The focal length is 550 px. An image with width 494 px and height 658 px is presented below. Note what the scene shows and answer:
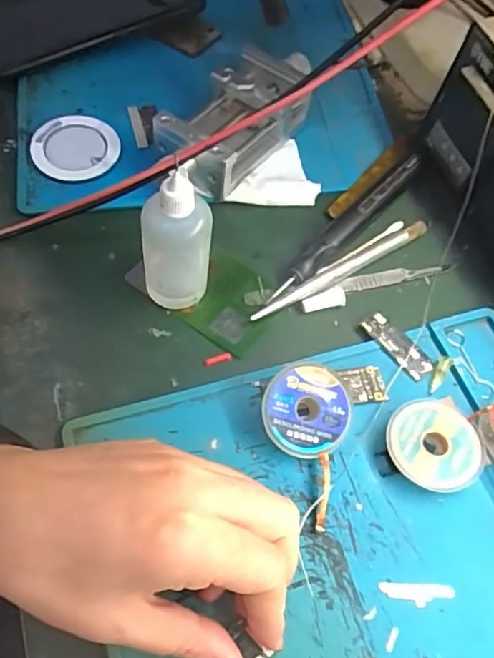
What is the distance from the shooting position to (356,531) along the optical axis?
0.260 m

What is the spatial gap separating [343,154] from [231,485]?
266mm

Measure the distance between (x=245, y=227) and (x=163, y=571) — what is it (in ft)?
0.738

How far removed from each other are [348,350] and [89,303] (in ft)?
0.481

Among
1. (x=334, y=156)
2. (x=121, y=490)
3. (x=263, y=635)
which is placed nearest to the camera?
(x=121, y=490)

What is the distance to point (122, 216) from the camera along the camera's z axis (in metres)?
0.340

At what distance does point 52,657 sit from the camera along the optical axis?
21.5cm

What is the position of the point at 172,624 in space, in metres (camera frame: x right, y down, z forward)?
(-0.029, 0.115, 0.202)

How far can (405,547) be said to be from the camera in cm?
25.8

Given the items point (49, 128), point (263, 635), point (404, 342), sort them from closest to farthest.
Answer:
point (263, 635) → point (404, 342) → point (49, 128)

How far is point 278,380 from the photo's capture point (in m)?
0.271

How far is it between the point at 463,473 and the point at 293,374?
9.0cm

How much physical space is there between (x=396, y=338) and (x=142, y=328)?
14.0 cm

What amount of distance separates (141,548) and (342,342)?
17.4 cm

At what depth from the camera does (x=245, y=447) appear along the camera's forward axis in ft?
0.896

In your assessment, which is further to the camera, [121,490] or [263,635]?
[263,635]

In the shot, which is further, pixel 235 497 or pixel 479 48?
pixel 479 48

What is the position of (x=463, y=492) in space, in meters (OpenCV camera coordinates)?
(0.102, 0.080, 0.274)

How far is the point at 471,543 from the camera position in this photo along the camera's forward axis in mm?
263

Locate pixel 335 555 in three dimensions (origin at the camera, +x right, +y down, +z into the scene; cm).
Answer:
(4.0, 10.5, 25.3)

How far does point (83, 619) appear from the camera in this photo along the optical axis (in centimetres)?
18.5

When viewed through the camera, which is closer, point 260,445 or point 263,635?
point 263,635

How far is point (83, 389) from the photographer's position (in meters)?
0.280
